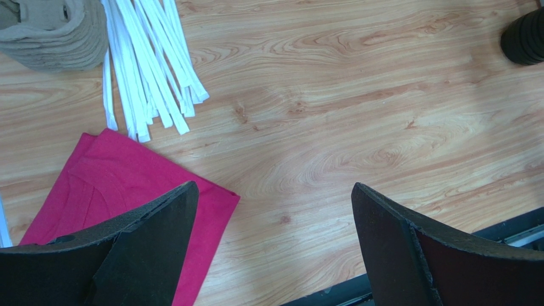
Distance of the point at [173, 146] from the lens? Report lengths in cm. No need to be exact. It's about 39 centimeters away.
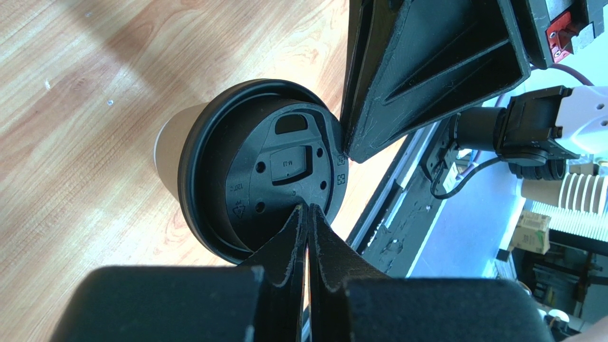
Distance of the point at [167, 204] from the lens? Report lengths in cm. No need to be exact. It's about 20 centimeters away.
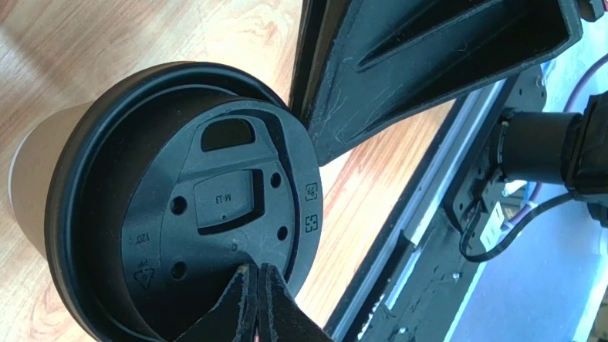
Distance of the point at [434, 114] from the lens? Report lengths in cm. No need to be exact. It's about 41 centimeters away.
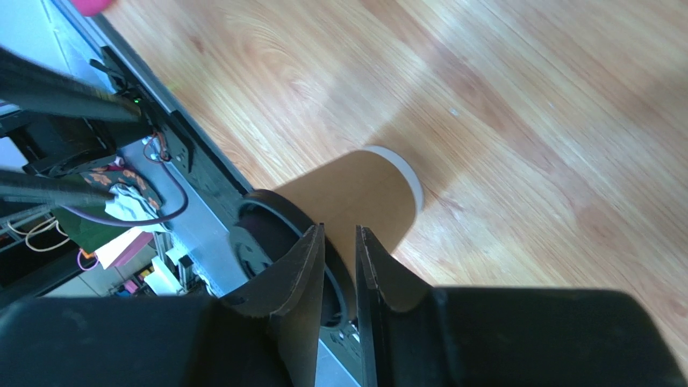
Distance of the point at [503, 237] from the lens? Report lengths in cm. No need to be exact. It's about 20 centimeters away.
